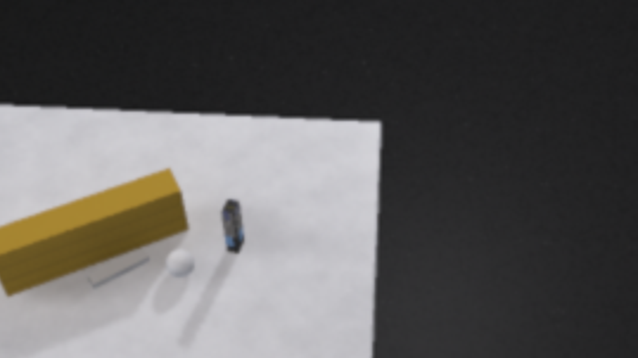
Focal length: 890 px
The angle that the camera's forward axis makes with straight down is 41 deg.
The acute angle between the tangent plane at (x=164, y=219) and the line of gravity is 0 deg.
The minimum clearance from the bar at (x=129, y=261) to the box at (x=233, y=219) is 3.4 inches.
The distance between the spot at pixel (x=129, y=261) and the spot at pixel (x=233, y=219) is 5.2 inches.
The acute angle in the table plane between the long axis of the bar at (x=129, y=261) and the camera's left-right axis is 34 deg.
